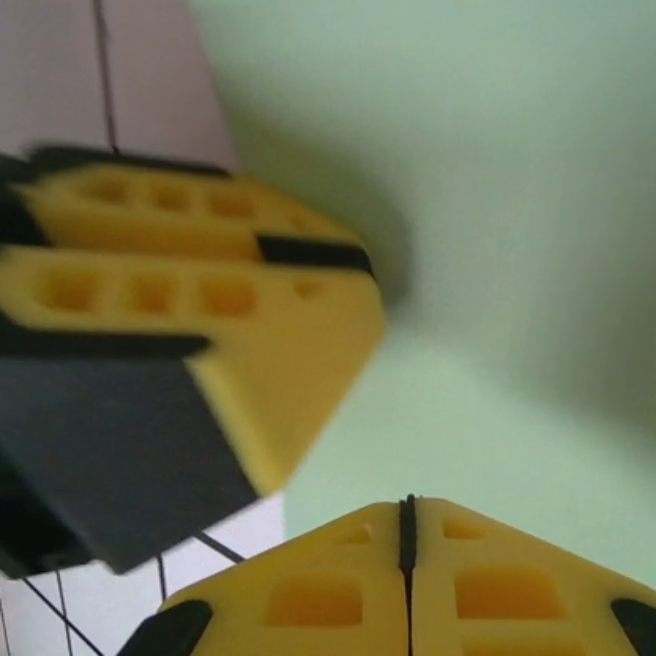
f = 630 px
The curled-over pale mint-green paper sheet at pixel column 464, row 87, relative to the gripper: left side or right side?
right
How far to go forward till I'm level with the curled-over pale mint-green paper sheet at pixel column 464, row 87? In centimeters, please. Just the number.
4.9
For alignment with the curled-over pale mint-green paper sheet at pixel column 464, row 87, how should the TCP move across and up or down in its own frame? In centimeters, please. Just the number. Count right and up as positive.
[1.0, 5.8]
